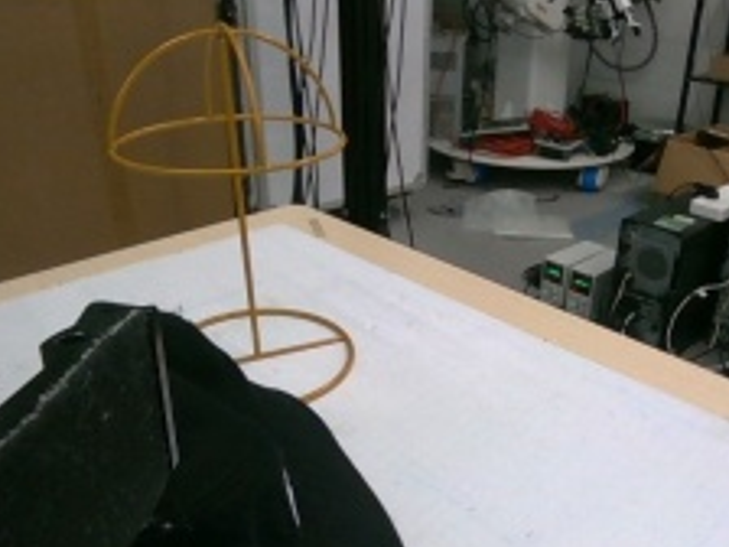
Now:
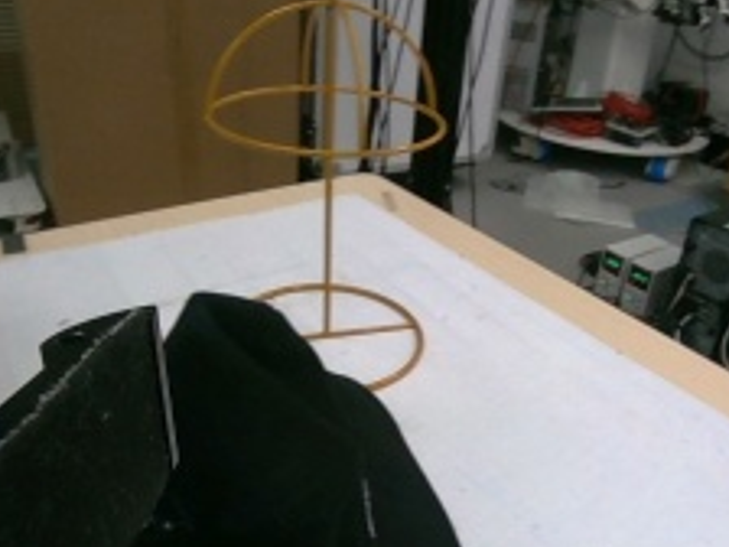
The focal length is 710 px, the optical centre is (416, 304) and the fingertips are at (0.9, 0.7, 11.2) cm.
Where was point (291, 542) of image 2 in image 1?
[208, 529]
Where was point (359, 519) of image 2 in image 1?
[282, 509]
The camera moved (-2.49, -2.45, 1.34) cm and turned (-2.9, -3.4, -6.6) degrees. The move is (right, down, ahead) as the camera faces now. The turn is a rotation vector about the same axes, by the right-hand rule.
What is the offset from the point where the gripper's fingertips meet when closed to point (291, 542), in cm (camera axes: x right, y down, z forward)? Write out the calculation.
Same point in image 1: (208, 529)
Lens distortion: small
Corrected for the turn = (208, 529) rotated by (2.9, 3.4, 6.6) degrees = (234, 465)
Disparity in y = 465 - 542 = -77 px
Pixels from centre = 465 - 304 = 161 px
Depth = (focal length × move down - pixels from centre × move ahead) / disparity = (710 × (-2.45) - 161 × 1.34) / (-77) = (-1739.5 - 215.74) / (-77) = -1955.24 / (-77) = 25.4 cm
Right of the camera = (x - centre x) × depth / focal length = (291 - 416) × 25.4 / 710 = -4.5 cm
Down from the camera = (y - centre y) × depth / focal length = (542 - 304) × 25.4 / 710 = 8.5 cm
Offset = (right, down, depth) - fingertips = (-4.5, 8.5, 25.4) - (0.9, 0.7, 11.2) = (-5.4, 7.8, 14.2) cm
Between the fingers? no
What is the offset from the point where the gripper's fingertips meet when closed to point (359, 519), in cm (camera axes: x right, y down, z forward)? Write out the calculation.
Same point in image 1: (282, 509)
Lens distortion: small
Corrected for the turn = (282, 509) rotated by (2.9, 3.4, 6.6) degrees = (306, 455)
Disparity in y = 455 - 519 = -64 px
Pixels from centre = 455 - 304 = 151 px
Depth = (focal length × move down - pixels from centre × move ahead) / disparity = (710 × (-2.45) - 151 × 1.34) / (-64) = (-1739.5 - 202.34) / (-64) = -1941.84 / (-64) = 30.3 cm
Right of the camera = (x - centre x) × depth / focal length = (359 - 416) × 30.3 / 710 = -2.4 cm
Down from the camera = (y - centre y) × depth / focal length = (519 - 304) × 30.3 / 710 = 9.2 cm
Offset = (right, down, depth) - fingertips = (-2.4, 9.2, 30.3) - (0.9, 0.7, 11.2) = (-3.3, 8.5, 19.1) cm
Between the fingers? no
